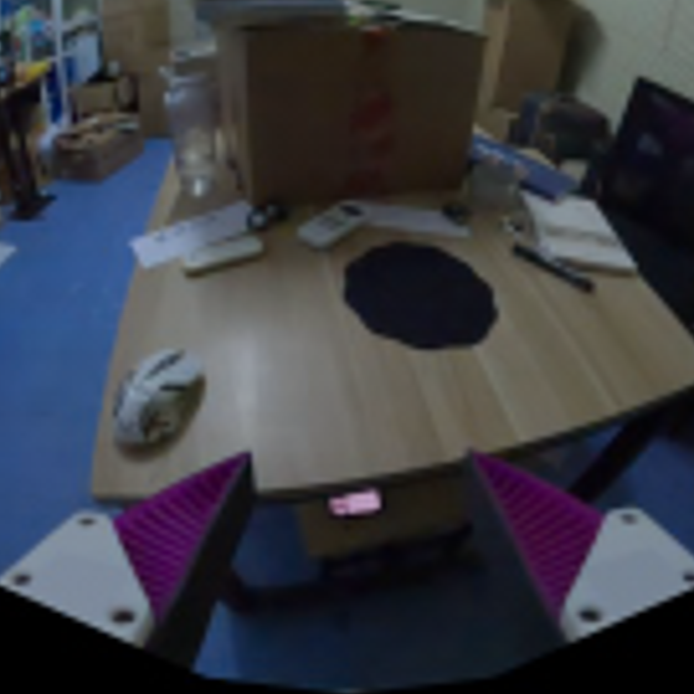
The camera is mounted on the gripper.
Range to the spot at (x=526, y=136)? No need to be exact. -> Depth: 74 in.
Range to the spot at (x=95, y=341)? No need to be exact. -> Depth: 59 in.
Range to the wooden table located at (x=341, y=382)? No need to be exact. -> Depth: 19 in.
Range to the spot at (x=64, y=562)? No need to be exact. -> Depth: 3 in.
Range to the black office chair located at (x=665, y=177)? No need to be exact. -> Depth: 49 in.
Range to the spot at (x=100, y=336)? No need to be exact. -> Depth: 60 in.
